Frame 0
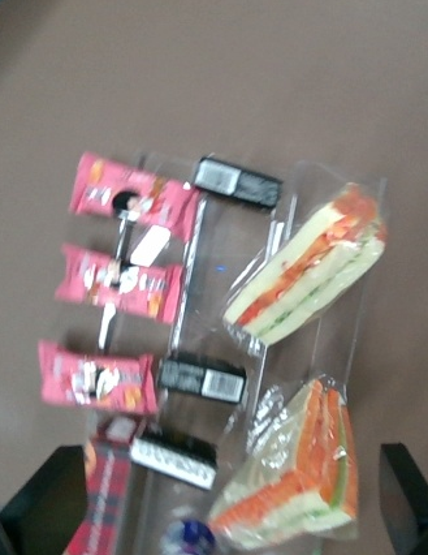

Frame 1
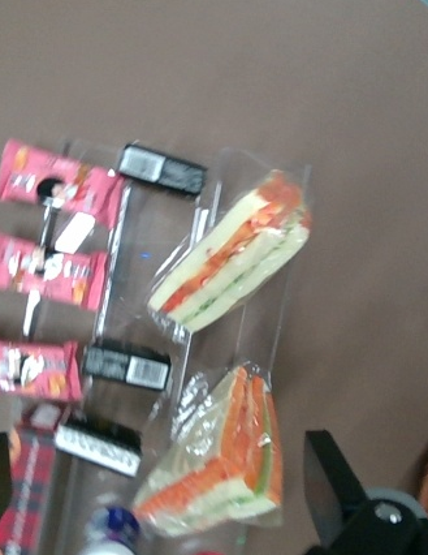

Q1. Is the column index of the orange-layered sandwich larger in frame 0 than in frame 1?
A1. yes

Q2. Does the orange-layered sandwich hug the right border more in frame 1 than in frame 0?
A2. no

